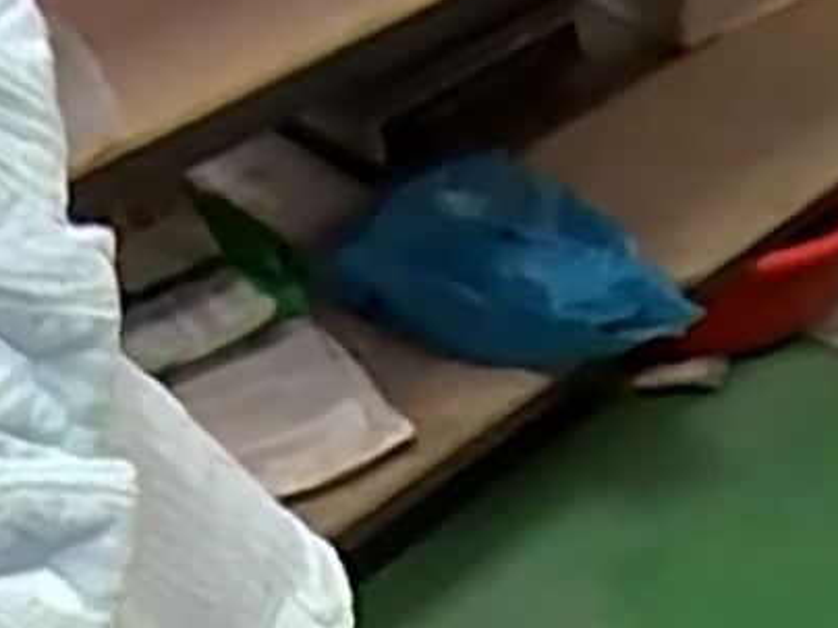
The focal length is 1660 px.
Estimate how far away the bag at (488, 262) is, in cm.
137.0
